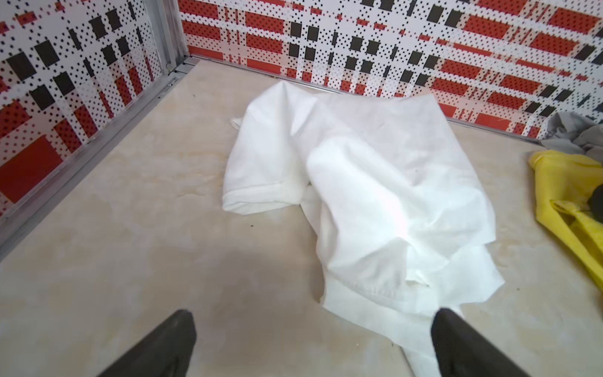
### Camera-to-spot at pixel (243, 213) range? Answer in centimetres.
27.6

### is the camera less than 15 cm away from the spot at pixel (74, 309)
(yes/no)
No

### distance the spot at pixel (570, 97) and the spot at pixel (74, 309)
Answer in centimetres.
75.6

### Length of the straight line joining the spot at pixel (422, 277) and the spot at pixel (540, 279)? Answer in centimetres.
16.5

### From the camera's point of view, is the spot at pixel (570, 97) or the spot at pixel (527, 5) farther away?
spot at pixel (570, 97)

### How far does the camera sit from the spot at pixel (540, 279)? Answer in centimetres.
26.9

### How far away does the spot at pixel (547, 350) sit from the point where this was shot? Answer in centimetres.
22.6

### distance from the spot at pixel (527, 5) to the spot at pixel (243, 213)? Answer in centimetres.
50.1

